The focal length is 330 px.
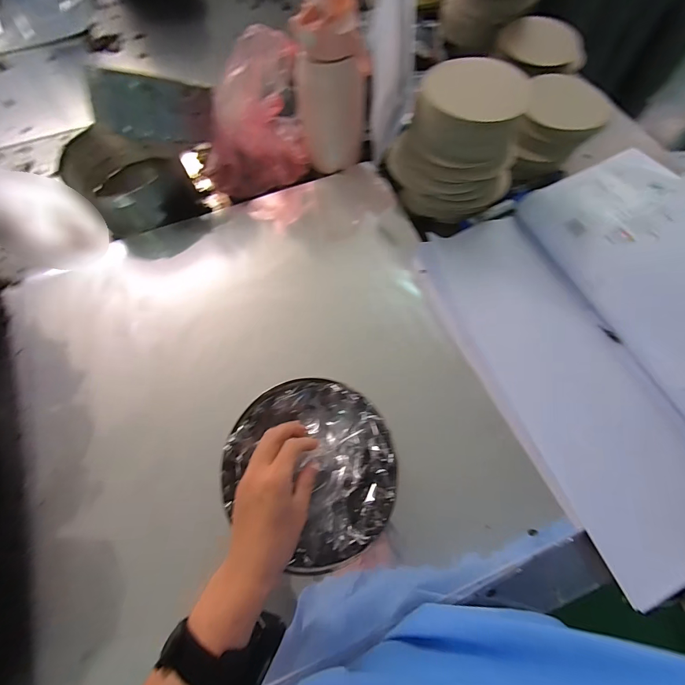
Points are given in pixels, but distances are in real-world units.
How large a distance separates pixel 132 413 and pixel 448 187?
0.527m

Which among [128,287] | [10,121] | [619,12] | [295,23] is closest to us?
[295,23]

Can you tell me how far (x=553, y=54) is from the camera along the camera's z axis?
1.940 ft

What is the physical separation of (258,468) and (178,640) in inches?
5.12

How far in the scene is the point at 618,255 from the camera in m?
0.444

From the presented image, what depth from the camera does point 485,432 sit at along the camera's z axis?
1.962ft

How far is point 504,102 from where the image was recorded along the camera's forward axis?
1.429ft

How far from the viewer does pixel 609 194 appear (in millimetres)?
466

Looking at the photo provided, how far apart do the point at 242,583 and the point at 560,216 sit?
0.586 meters

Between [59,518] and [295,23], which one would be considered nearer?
[59,518]

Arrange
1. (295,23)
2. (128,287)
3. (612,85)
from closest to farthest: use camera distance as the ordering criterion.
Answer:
(295,23) < (128,287) < (612,85)

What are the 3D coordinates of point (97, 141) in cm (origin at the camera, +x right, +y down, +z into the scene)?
(-41.4, -34.0, 56.3)

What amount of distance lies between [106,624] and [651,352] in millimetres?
708

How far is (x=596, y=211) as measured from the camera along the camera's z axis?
46.5 centimetres

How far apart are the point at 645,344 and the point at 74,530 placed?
0.726m

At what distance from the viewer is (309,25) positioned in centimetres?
41.6

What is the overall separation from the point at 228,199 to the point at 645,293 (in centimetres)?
64.1

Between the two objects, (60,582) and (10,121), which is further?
(10,121)

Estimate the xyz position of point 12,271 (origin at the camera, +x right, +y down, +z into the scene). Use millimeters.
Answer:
(-534, -116, 540)

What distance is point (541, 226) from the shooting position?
491 millimetres

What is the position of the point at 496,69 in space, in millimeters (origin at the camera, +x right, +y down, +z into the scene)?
(201, -357, 437)

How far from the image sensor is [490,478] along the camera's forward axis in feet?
1.894

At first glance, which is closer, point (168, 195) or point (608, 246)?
point (608, 246)
